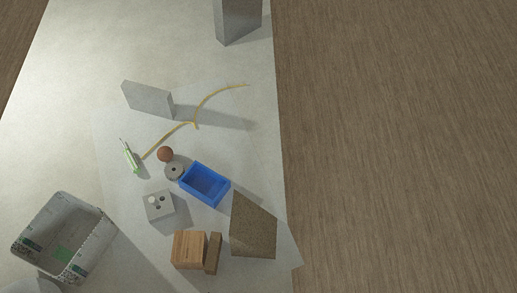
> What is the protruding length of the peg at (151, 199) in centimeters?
0.6 centimetres
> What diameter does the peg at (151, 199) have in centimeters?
1.6 centimetres
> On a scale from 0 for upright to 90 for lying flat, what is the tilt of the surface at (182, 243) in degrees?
90°
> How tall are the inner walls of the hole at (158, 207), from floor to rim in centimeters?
0.7 centimetres
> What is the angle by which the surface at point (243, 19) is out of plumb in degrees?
0°
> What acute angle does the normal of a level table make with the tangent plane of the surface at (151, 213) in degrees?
90°
